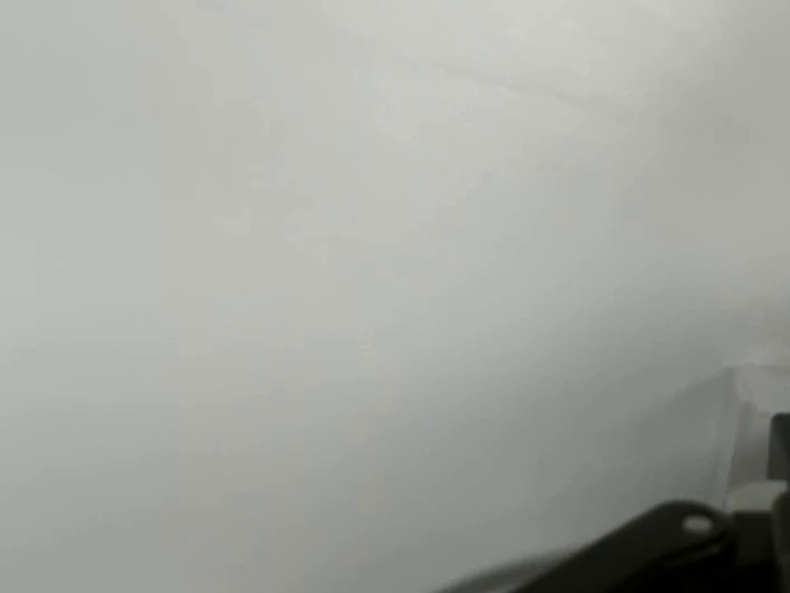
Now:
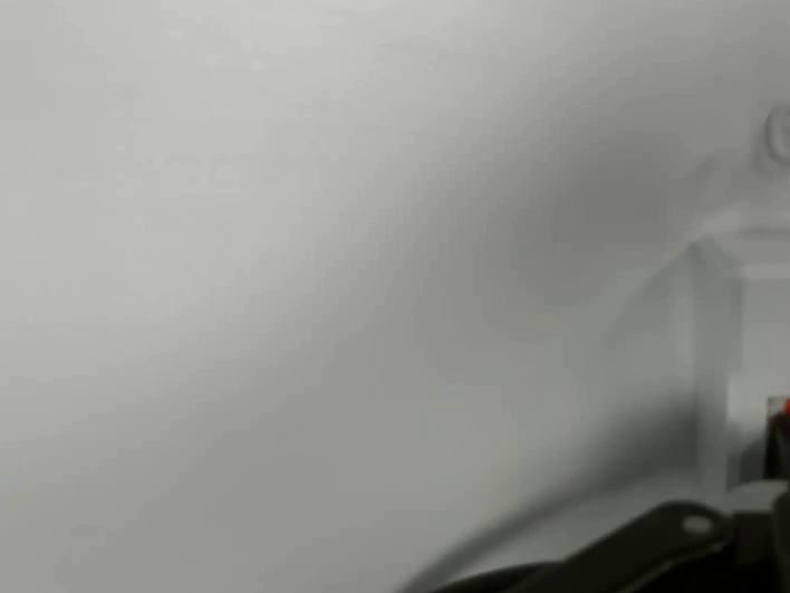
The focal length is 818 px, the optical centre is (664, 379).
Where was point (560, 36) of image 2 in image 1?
[655, 182]
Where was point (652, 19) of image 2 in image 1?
[731, 184]
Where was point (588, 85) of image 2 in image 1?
[668, 224]
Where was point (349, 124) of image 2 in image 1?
[474, 214]
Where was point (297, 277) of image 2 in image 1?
[401, 322]
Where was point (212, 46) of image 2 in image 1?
[388, 136]
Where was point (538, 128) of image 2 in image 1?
[620, 249]
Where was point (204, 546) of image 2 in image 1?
[266, 522]
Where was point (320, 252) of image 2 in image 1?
[424, 307]
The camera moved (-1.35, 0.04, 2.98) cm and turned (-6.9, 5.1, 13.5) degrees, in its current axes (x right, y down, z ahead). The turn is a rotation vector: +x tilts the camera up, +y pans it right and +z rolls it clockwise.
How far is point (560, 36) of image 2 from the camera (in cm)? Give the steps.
Match in image 1: (655, 182)
Lens distortion: small
Without the rotation = (655, 182) rotated by (6.9, -5.1, -13.5) degrees = (521, 90)
Shift in y = 90 - 36 = 54 px
Pixels from centre = 90 - 379 = -289 px
Depth = (focal length * move down - pixels from centre * move ahead) / shift = (818 * 0.04 - (-289) * 2.98) / 54 = (32.72 - (-861.22)) / 54 = 893.94 / 54 = 16.6 cm
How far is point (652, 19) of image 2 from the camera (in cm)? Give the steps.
Match in image 1: (731, 184)
Lens distortion: small
Without the rotation = (731, 184) rotated by (6.9, -5.1, -13.5) degrees = (599, 75)
Shift in y = 75 - 19 = 56 px
Pixels from centre = 75 - 379 = -304 px
Depth = (focal length * move down - pixels from centre * move ahead) / shift = (818 * 0.04 - (-304) * 2.98) / 56 = (32.72 - (-905.92)) / 56 = 938.64 / 56 = 16.8 cm
